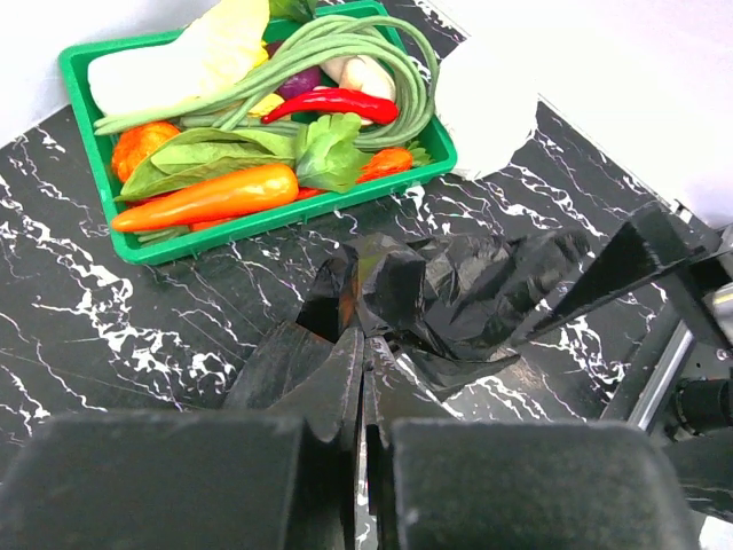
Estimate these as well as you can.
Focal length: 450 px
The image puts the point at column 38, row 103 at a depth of 47 cm.
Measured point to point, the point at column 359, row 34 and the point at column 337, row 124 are 13 cm apart.
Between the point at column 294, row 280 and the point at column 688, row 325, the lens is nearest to the point at column 688, row 325.
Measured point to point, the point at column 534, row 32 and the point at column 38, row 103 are 66 cm apart.
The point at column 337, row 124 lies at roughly 47 cm from the camera.
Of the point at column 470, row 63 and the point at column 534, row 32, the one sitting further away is the point at column 534, row 32.
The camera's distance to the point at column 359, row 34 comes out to 52 cm.
